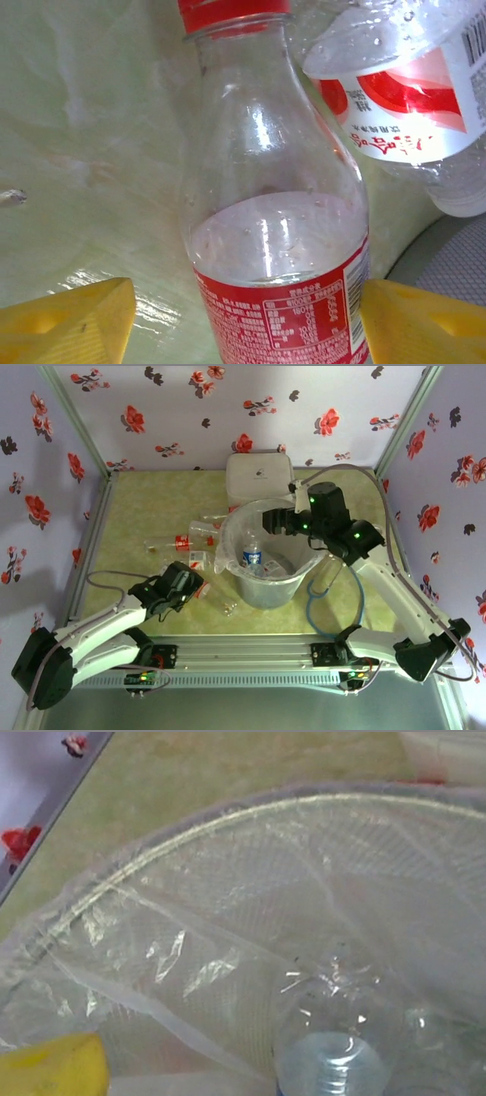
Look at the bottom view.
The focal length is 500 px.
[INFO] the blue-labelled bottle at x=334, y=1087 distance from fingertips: 17 centimetres
